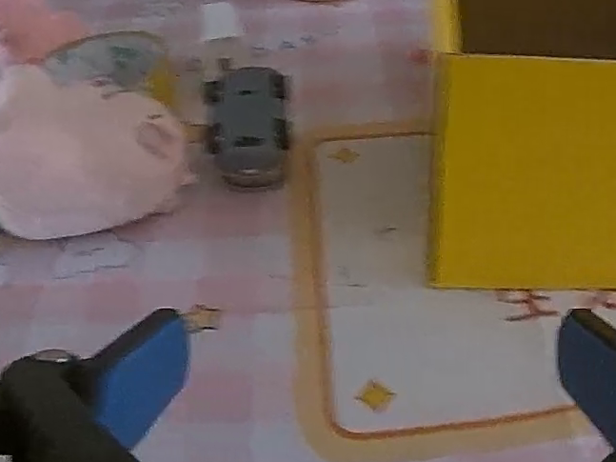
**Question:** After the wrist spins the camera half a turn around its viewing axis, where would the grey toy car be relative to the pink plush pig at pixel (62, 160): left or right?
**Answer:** left

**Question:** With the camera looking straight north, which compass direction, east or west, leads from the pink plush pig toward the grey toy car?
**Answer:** east

